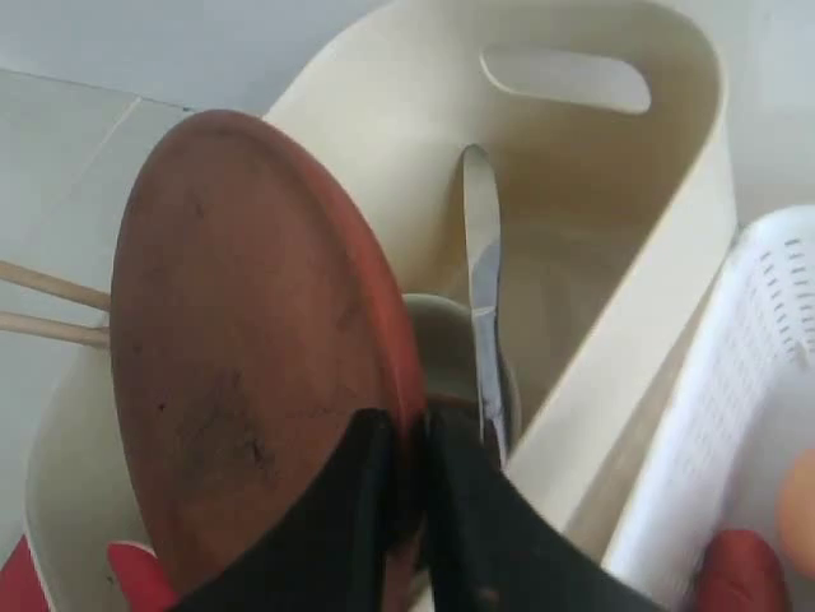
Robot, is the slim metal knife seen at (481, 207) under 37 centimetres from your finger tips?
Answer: yep
